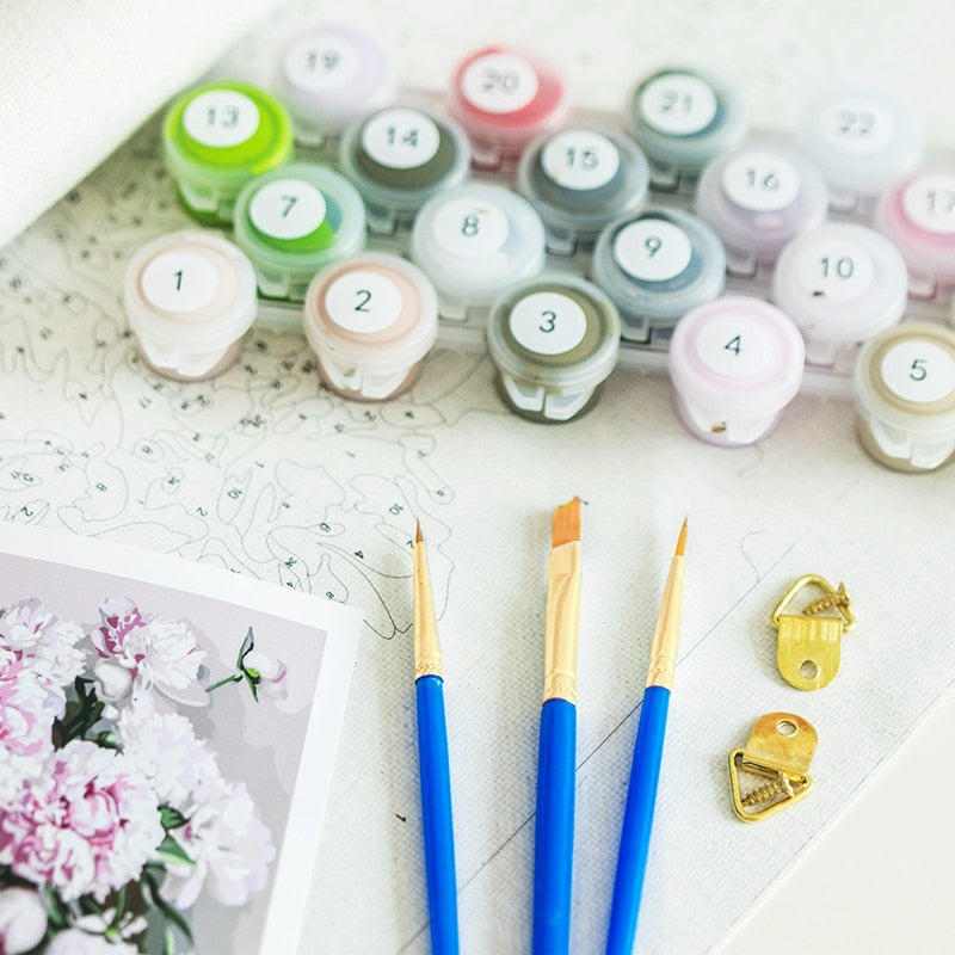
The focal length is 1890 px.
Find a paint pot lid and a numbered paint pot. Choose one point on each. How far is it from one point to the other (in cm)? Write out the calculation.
Paint pot lid: pixel (478, 240), depth ≈ 34.7 cm
Numbered paint pot: pixel (190, 303), depth ≈ 33.9 cm
Difference across the image ≈ 5.3 cm
Depth difference = 34.7 - 33.9 = 0.8 cm
Distance = √(difference across the image² + depth difference²) = √(5.3² + 0.8²) = 5.4 cm
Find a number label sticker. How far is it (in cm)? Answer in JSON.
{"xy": [548, 322], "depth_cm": 34.0}
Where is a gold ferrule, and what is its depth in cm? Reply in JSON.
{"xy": [562, 622], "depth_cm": 31.8}
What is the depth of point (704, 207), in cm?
35.8
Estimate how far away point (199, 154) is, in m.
0.357
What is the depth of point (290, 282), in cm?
35.3
